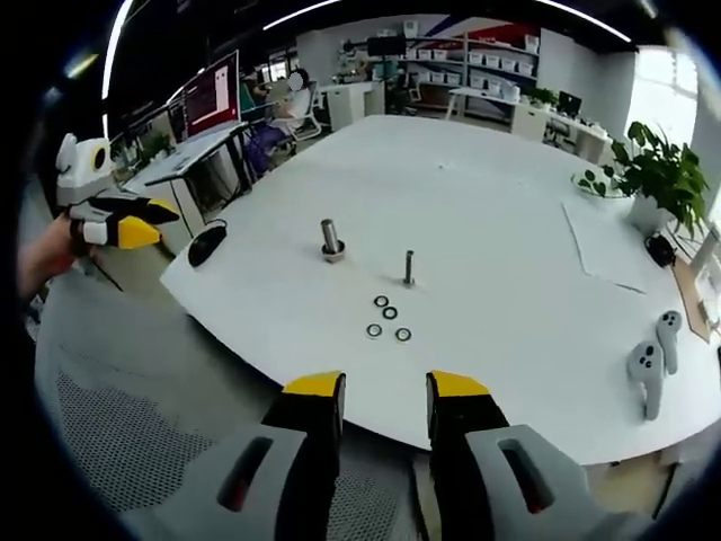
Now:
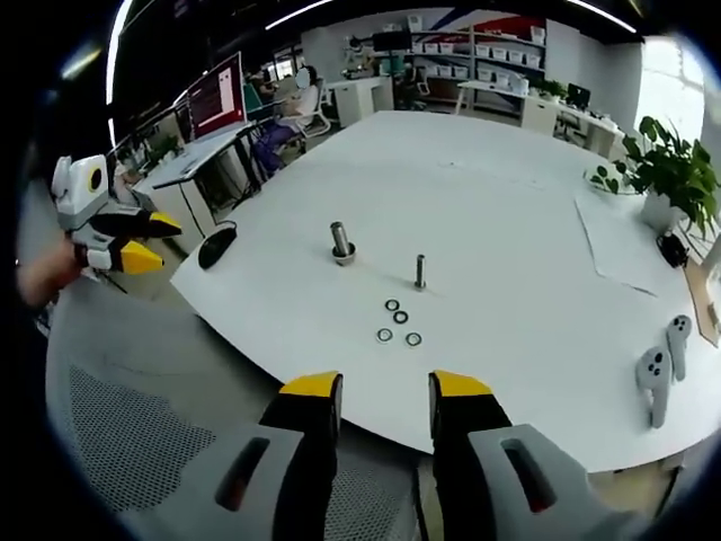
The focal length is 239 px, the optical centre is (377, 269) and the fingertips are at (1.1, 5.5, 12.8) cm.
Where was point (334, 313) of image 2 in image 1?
[323, 310]
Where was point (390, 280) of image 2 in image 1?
[379, 277]
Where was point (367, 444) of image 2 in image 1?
[364, 443]
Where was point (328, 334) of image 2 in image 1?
[318, 330]
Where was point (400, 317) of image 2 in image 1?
[389, 313]
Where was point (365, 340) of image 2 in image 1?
[355, 337]
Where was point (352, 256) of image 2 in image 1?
[341, 253]
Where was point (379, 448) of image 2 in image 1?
[375, 446]
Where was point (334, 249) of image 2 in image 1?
[323, 247]
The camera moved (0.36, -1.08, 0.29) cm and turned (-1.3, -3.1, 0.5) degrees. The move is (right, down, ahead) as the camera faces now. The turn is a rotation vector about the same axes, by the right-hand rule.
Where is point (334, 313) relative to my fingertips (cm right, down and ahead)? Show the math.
Match in image 1: (323, 310)
Lens distortion: small
Corrected for the turn = (323, 310) rotated by (1.3, 3.1, -0.5) degrees = (337, 304)
Disparity in y = 304 - 313 = -9 px, too small to triangulate
Estimated depth ~ 30.9 cm
Right of the camera ~ -5.7 cm
Down from the camera ~ 5.9 cm
From the fingertips = (right, down, depth) - fingertips = (-5.7, 5.9, 30.9) - (1.1, 5.5, 12.8) = (-6.8, 0.4, 18.1) cm
Between the fingers? no
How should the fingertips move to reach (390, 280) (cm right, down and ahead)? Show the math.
Match in image 1: (379, 277)
Lens distortion: small
Corrected for the turn = (379, 277) rotated by (1.3, 3.1, -0.5) degrees = (392, 272)
Disparity in y = 272 - 280 = -8 px, too small to triangulate
Estimated depth ~ 33.4 cm
Right of the camera = (x - centre x) * depth / focal length = (390 - 377) * 33.4 / 239 = 1.8 cm
Down from the camera = (y - centre y) * depth / focal length = (280 - 269) * 33.4 / 239 = 1.5 cm
From the fingertips = (right, down, depth) - fingertips = (1.8, 1.5, 33.4) - (1.1, 5.5, 12.8) = (0.7, -4.0, 20.6) cm
Between the fingers? no
